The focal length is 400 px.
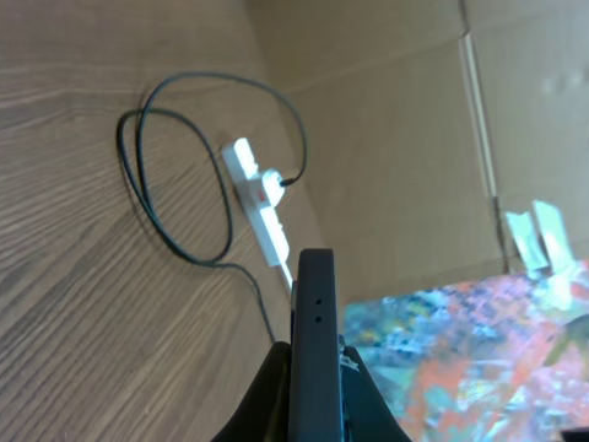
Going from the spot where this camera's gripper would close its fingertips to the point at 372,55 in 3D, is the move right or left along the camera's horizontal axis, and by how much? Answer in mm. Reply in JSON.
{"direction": "right", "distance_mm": 170}

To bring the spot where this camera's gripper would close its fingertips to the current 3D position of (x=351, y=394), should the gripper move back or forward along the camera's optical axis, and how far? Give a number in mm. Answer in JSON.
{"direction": "back", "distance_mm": 28}

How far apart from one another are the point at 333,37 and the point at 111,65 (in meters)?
0.61

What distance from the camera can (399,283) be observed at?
1.07m

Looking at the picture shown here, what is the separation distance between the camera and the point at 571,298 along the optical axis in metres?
1.01

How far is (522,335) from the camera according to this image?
3.528 ft

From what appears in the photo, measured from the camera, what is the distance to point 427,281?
105.9 cm

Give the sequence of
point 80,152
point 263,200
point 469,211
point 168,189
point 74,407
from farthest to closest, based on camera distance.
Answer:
point 469,211, point 263,200, point 168,189, point 80,152, point 74,407

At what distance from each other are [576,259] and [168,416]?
102.3 cm

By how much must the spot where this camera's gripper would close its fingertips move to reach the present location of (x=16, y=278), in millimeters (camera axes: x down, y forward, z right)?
(2, 166, -180)

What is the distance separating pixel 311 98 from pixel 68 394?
0.81 metres

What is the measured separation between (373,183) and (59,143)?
769mm

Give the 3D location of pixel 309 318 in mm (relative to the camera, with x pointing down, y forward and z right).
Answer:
(18, 73, 3)

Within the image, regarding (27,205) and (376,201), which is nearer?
(27,205)

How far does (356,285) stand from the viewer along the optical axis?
3.613 ft

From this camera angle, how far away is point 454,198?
96.1cm

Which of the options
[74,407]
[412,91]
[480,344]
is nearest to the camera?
[74,407]

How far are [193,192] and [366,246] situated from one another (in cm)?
65.2

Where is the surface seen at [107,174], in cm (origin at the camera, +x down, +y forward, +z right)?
(-4.0, 35.9, -16.3)

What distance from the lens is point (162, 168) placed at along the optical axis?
1.450 feet

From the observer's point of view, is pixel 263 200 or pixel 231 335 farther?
pixel 263 200

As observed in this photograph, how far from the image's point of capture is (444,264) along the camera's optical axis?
40.52 inches

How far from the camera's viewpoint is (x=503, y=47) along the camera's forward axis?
0.82 m

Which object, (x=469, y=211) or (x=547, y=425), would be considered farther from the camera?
(x=547, y=425)

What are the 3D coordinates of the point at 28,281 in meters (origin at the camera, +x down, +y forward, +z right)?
(0.039, 0.268, -0.171)

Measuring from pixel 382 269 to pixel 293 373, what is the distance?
1036 mm

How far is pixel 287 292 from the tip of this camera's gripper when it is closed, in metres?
0.62
